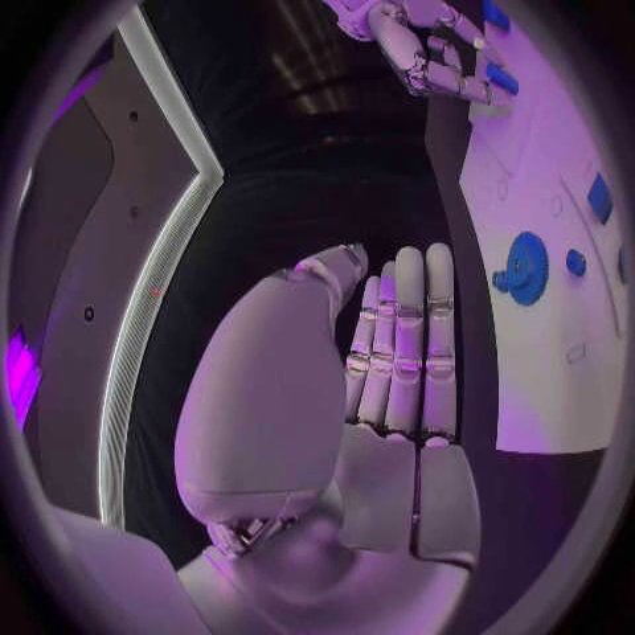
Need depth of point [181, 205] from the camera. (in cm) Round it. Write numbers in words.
one hundred twenty-two centimetres
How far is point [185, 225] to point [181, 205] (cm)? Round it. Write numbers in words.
nineteen centimetres
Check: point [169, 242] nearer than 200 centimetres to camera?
yes
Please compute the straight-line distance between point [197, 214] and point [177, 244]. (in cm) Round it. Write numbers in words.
twenty-eight centimetres
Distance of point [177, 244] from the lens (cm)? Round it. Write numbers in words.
one hundred eighteen centimetres
